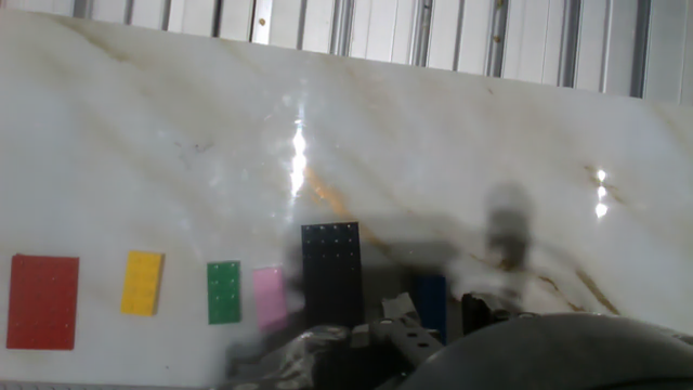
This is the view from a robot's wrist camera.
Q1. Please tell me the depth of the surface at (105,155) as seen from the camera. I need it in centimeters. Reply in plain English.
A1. Relative to the camera, the surface at (105,155) sits at a depth of 26.0 cm.

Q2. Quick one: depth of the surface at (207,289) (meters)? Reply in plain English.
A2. The surface at (207,289) has a depth from the camera of 0.263 m.

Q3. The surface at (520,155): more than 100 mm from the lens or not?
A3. Yes.

